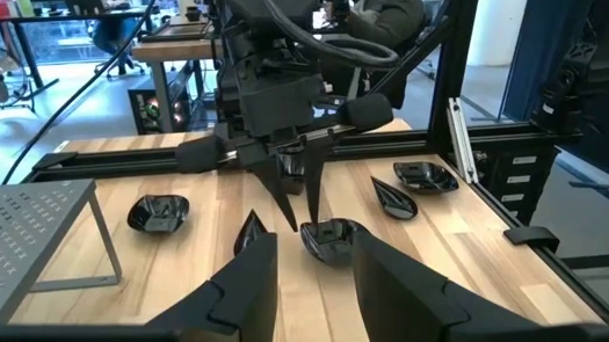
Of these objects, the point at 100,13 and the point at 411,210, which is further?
the point at 100,13

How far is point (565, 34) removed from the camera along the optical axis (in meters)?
2.473

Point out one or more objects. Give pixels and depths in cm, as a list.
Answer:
- dark plate (330, 240): 46.6 cm

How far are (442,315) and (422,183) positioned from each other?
1.814ft

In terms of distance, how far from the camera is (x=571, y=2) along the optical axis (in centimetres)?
241.3

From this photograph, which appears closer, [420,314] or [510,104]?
[420,314]

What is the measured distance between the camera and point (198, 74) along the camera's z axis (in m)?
3.063

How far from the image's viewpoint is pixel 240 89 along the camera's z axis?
0.907 feet

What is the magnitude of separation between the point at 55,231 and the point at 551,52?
3047mm

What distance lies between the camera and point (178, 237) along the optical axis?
0.505 metres

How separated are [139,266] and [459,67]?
0.581 m

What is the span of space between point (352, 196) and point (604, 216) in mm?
2067

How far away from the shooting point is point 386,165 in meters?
0.683

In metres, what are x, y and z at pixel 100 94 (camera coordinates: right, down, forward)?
(-2.051, -0.768, 3.673)

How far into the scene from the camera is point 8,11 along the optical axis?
3.394 meters

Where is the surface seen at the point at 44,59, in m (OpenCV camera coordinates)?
(-2.714, -1.164, 3.787)

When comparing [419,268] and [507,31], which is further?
[507,31]

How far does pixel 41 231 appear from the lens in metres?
0.298
